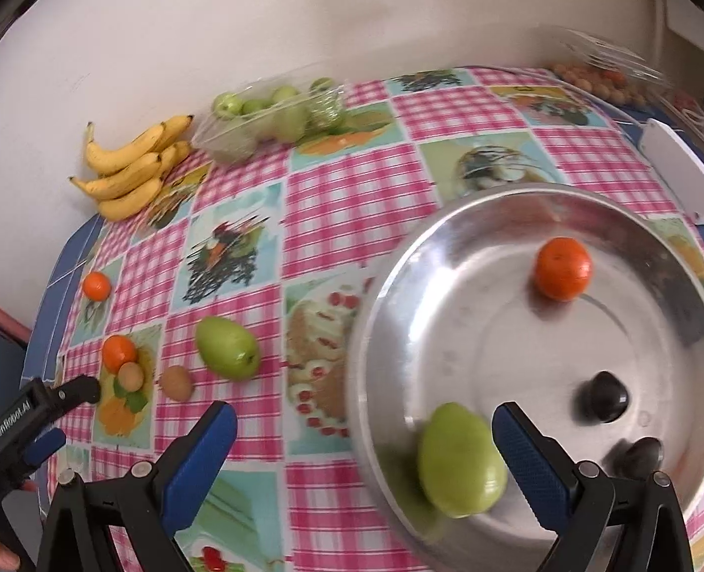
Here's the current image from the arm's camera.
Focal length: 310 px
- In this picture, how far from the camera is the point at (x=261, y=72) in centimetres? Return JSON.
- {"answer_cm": 34.9}
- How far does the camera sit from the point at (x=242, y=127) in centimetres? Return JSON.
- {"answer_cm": 27.9}
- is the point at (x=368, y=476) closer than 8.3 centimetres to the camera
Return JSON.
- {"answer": false}
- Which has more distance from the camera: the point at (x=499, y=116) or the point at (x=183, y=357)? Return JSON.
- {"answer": "point at (x=499, y=116)"}
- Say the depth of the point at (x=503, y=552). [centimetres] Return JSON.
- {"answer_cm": 9.0}
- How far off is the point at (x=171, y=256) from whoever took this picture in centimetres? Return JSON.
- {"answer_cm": 28.6}
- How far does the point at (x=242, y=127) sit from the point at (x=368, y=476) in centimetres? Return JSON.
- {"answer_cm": 32.6}
